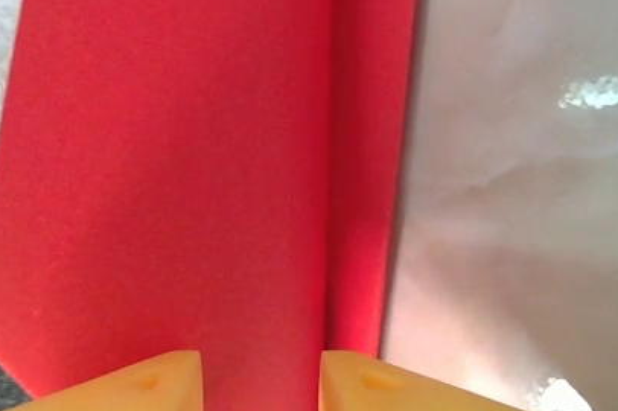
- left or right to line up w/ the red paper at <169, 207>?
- Left
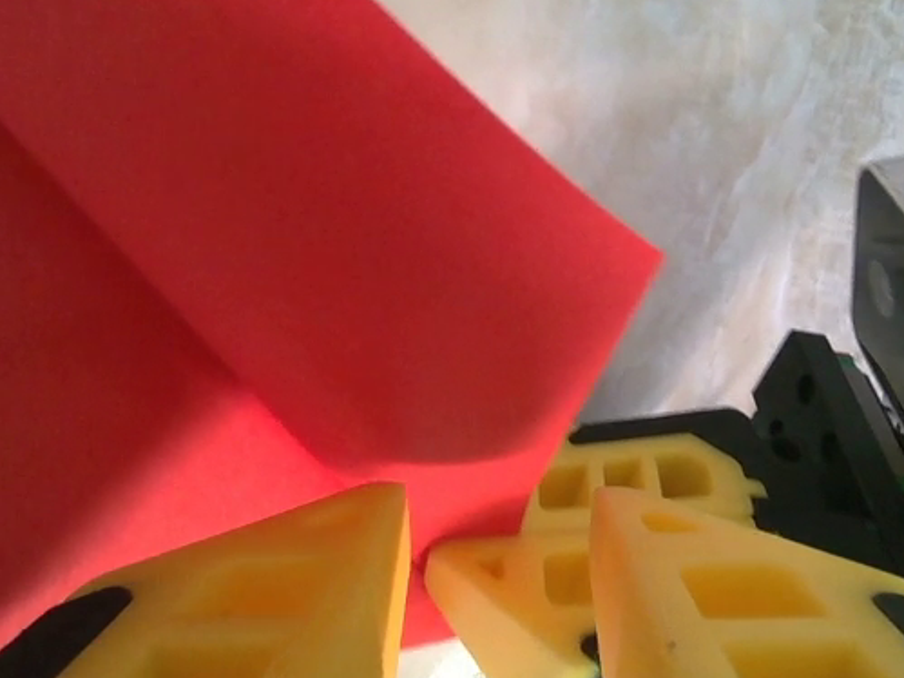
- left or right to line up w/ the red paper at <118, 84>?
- Left
